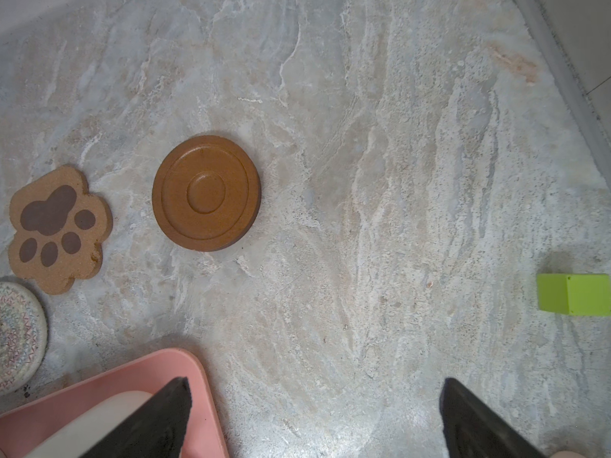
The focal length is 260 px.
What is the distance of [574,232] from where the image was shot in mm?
225

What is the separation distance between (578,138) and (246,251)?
1.060 ft

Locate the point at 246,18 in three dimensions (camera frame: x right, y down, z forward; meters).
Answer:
(-0.065, -0.215, 0.301)

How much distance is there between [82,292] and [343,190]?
11.30 inches

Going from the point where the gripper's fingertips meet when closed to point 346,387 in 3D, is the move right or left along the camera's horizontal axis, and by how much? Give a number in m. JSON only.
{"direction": "right", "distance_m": 0.037}

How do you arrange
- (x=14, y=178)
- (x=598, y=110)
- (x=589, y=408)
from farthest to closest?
(x=14, y=178), (x=598, y=110), (x=589, y=408)

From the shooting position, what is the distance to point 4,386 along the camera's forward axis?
0.256 meters

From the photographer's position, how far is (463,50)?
265 millimetres

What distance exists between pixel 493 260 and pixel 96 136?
16.78 inches

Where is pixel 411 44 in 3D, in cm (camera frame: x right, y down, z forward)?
(10.7, -17.3, 27.3)

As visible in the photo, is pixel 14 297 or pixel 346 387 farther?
pixel 14 297

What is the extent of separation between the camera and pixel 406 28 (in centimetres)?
27.6

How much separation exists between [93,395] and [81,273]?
113mm

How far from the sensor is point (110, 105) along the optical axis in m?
0.302

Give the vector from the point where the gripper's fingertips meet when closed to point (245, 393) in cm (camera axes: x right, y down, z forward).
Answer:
(-5.6, 8.8, 14.4)

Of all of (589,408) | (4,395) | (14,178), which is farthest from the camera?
(14,178)

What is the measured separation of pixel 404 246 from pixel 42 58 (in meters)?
0.459

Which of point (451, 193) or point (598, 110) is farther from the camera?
point (598, 110)

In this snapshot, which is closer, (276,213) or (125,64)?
(276,213)

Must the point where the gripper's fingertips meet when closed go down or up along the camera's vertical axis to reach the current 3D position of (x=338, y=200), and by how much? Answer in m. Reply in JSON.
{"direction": "up", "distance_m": 0.082}

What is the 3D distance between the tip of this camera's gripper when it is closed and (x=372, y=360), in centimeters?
15.9

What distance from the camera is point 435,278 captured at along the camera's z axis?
23.2 centimetres

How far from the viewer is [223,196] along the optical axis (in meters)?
0.263

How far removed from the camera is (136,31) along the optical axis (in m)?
0.314

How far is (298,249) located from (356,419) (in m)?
0.152

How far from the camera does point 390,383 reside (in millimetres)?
221

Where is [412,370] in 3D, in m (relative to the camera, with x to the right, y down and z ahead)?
(0.096, 0.118, 0.221)
